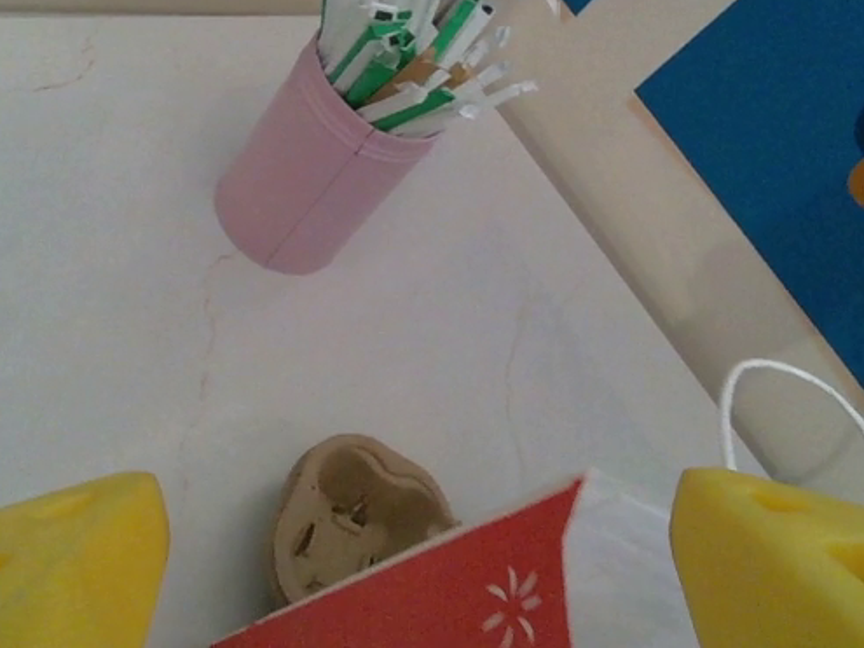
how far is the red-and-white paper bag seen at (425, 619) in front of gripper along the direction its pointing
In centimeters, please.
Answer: Approx. 7.2 cm.
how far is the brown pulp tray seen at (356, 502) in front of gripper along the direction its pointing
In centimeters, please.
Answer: Approx. 23.4 cm.
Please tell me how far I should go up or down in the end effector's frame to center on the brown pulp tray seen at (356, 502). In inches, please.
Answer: Down 9.5 in.
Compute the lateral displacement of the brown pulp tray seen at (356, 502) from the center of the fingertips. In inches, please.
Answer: Left 1.3 in.
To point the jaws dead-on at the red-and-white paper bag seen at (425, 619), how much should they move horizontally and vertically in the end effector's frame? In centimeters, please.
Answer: Right 0.3 cm and down 12.4 cm.
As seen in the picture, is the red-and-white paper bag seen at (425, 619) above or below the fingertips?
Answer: Below.
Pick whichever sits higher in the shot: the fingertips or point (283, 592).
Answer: The fingertips.
